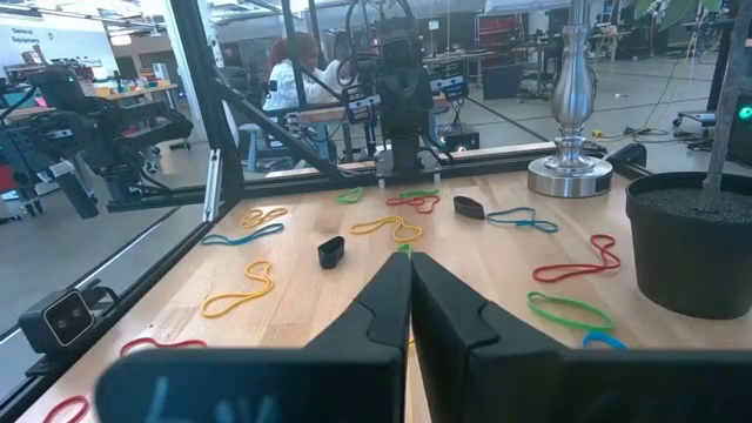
Where's the black plant pot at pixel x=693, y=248 relative to the claw, left or right?
right

gripper pushed 10 inches where it points... still short of the black plant pot? (yes/no)
no

